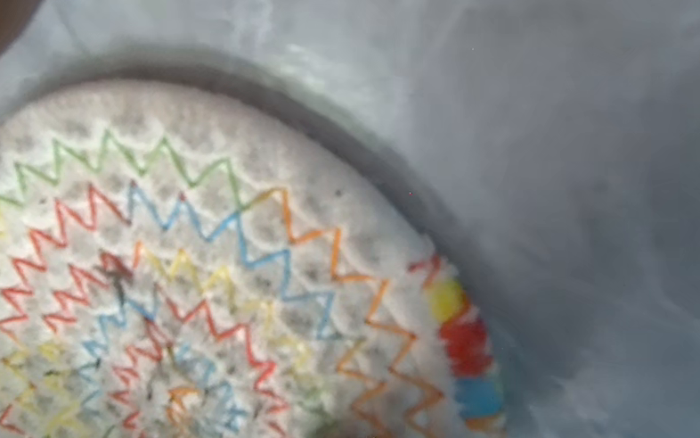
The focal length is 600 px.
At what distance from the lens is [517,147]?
0.07 meters

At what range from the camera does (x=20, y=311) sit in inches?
4.20

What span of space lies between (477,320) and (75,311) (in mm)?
65

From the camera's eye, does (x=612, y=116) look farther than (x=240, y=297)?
No

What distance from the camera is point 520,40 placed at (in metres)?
0.07

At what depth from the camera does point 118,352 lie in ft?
0.34

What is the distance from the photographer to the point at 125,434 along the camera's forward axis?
112mm

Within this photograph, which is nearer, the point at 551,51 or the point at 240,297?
the point at 551,51

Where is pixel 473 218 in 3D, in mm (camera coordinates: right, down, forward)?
(16, -1, 81)

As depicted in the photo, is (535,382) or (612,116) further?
(535,382)

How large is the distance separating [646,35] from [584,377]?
4.5cm

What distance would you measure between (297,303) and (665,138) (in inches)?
2.03

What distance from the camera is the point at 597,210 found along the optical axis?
75 mm

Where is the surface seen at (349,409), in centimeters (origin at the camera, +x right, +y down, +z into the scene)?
(0.0, 2.6, 9.4)

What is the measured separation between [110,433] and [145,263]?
0.126 ft

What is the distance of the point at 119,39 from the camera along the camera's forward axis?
8.4 centimetres

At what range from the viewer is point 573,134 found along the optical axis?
71 millimetres

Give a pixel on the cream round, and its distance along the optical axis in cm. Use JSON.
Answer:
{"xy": [159, 313], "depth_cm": 9.6}
